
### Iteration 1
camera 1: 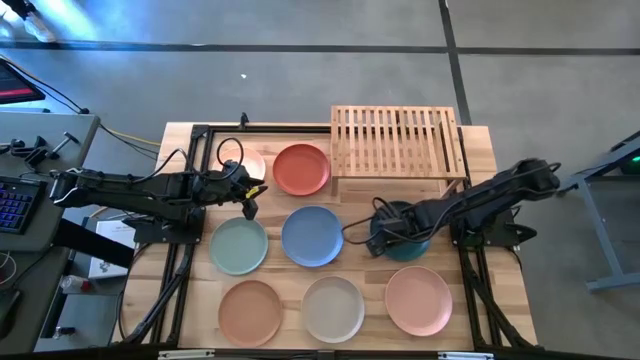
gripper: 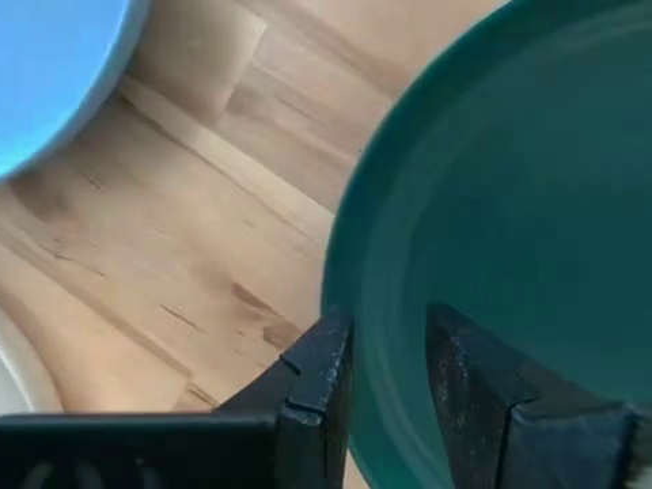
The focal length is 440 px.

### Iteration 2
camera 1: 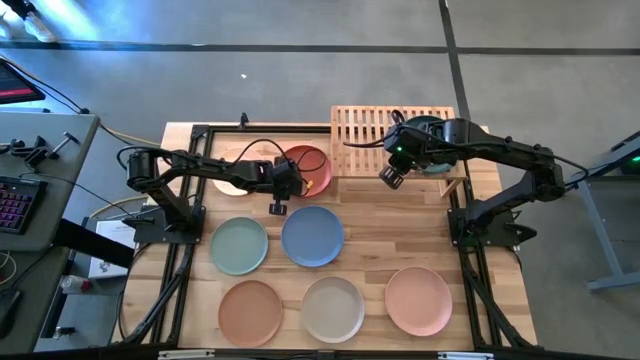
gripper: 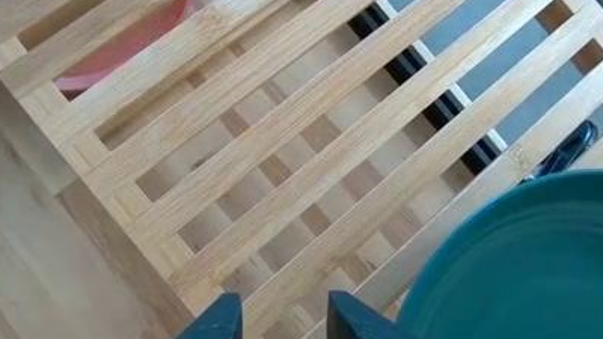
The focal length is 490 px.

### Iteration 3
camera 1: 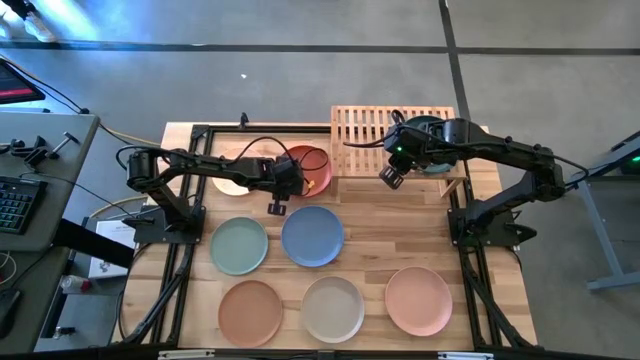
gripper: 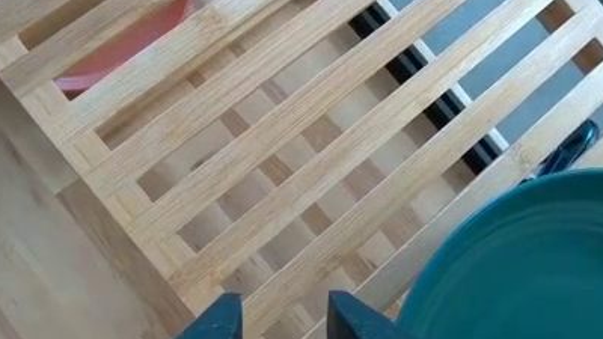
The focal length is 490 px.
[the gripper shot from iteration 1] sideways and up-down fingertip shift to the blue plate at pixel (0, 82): 15 cm left / 6 cm up.
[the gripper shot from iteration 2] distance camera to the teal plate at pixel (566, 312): 20 cm.
